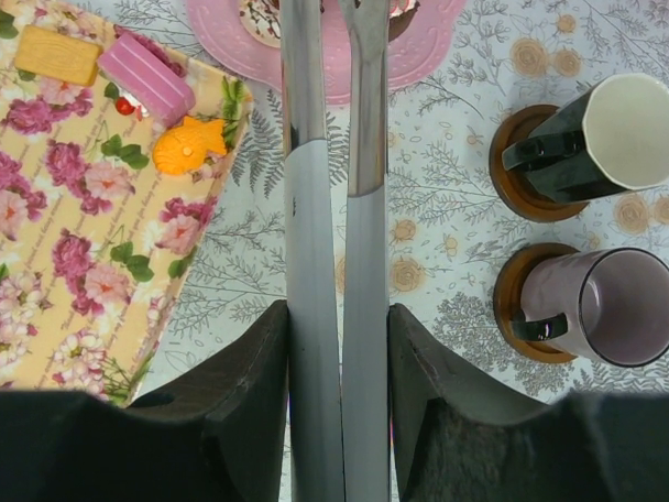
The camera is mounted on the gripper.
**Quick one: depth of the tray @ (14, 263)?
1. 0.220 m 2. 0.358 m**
2

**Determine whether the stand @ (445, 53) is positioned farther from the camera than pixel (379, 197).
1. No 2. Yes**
2

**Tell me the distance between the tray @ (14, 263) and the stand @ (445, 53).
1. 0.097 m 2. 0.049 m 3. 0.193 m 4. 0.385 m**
4

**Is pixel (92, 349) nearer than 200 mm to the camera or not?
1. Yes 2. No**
2

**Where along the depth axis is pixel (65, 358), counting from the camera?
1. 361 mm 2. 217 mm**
1

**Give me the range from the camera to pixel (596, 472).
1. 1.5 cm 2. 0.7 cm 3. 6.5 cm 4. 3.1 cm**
4

